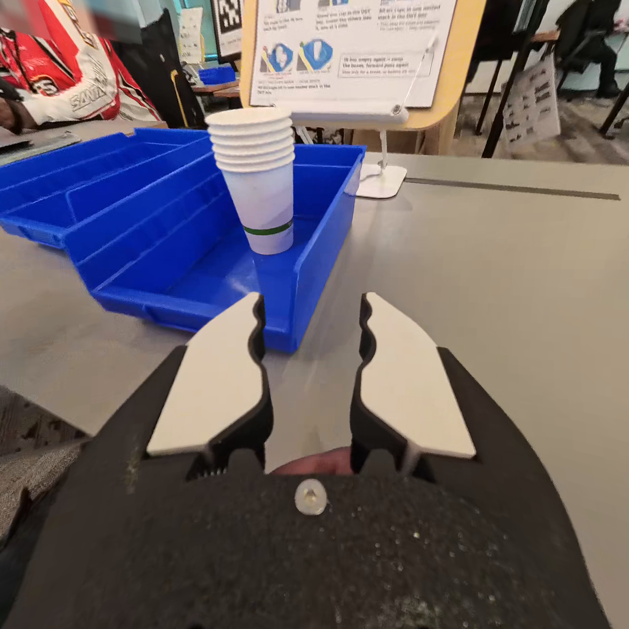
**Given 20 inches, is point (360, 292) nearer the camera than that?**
yes

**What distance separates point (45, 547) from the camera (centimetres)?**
Roughly 4.6 centimetres from the viewpoint.

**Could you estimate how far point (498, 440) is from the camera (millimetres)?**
That's 63 millimetres.

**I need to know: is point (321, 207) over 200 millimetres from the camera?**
yes

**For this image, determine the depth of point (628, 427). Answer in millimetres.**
186 millimetres from the camera.

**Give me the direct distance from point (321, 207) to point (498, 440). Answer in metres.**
0.406 metres or so.

